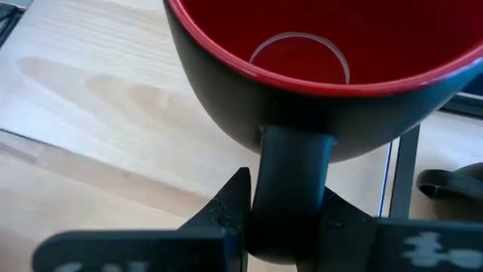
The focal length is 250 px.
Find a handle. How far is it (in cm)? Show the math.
Position in the image: (296, 149)
Endpoints: (256, 190), (321, 202)
Size in the image = √((321 − 256)² + (202 − 190)²) = 66 px
Actual size ≈ 2.0 cm
Depth = focal length × actual size / size in the image = 250 × 2.0 / 66 = 7.6 cm
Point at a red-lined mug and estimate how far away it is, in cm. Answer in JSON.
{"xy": [304, 57], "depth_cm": 14.8}
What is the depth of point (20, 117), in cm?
41.3
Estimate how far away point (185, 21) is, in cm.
6.9
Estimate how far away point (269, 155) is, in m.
0.078
